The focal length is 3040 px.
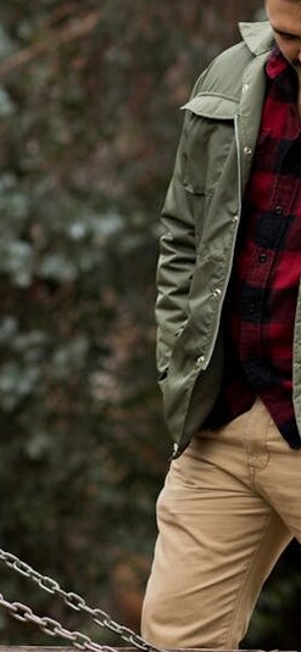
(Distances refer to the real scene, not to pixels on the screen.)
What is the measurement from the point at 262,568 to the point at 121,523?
840cm

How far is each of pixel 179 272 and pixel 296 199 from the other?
1.84ft

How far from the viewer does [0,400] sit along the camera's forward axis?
14.8 metres

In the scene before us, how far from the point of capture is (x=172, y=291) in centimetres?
708

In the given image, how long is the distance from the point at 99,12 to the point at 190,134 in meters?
8.82

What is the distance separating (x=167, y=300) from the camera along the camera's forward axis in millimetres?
7094

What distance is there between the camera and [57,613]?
1608 centimetres

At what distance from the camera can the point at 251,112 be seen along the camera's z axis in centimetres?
662

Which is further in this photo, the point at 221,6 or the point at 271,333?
the point at 221,6

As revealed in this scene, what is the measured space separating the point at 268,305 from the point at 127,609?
11.1 metres

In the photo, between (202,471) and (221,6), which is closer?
(202,471)

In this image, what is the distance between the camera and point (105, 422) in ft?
50.2

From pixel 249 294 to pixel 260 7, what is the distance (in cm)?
801

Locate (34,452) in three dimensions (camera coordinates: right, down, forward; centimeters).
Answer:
(-56, 62, 1481)

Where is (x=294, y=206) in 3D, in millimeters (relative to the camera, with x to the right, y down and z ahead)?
(313, -260, 6618)

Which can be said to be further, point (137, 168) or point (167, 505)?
point (137, 168)

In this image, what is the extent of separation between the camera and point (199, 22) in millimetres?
15330

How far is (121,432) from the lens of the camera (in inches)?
610

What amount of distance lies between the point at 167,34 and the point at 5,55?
0.86 m

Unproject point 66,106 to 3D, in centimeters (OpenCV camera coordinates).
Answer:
(-43, -113, 1574)

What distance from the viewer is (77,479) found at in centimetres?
1531
